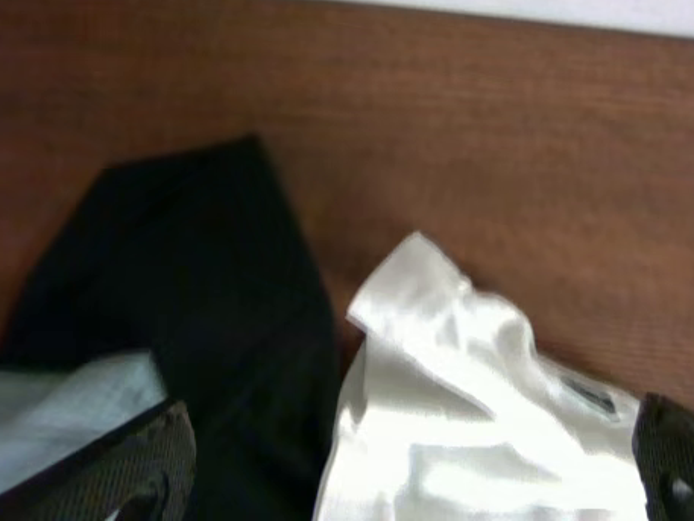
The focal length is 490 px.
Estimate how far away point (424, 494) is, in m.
0.160
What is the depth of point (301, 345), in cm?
15.8
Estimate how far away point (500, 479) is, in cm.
16.4
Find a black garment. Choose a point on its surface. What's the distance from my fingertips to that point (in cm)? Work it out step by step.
Where the fingertips would meet: at (412, 422), depth ≈ 9.5 cm
Black garment: at (175, 272), depth ≈ 15.8 cm
Ahead = object depth - fingertip depth = 15.8 - 9.5 = 6.3 cm
Right of the fingertips ≈ -7.7 cm
Down from the fingertips ≈ -2.6 cm
Total distance = sqrt(ahead^2 + right^2 + down^2) = sqrt(6.3^2 + (-7.7)^2 + (-2.6)^2) = 10.3 cm
